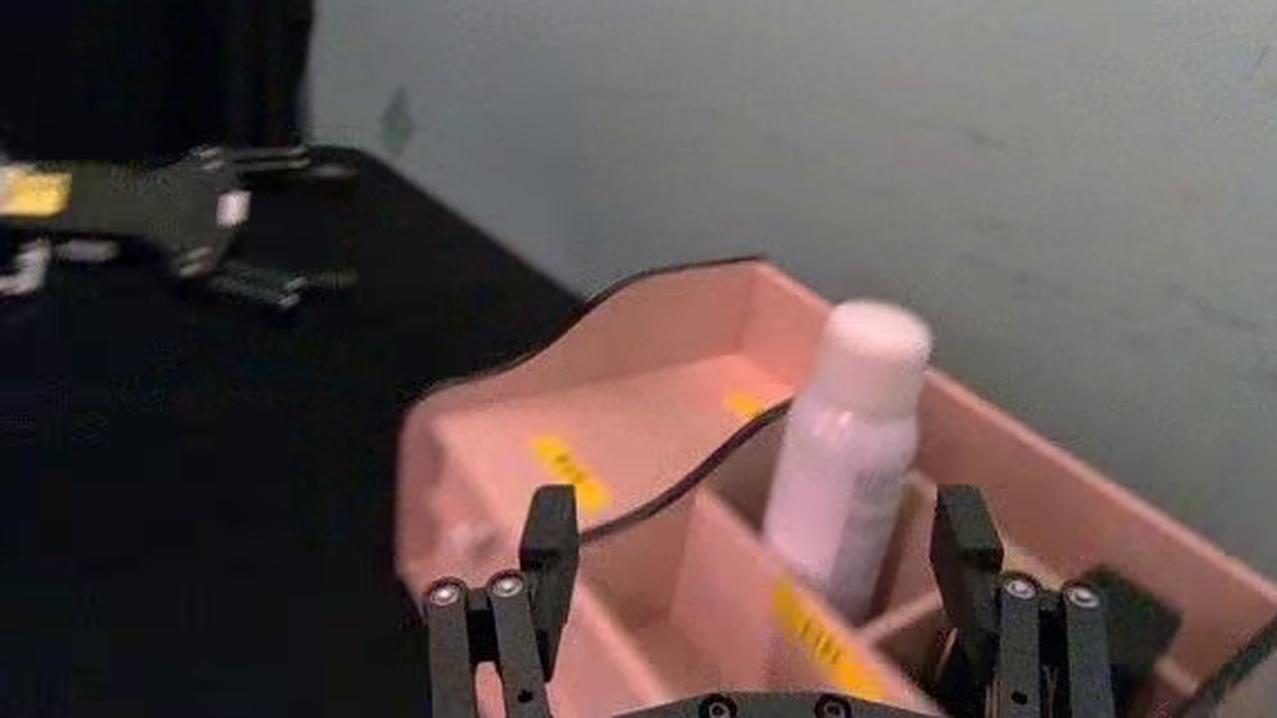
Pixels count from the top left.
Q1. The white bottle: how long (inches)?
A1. 4 inches.

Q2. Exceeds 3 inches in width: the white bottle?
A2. No.

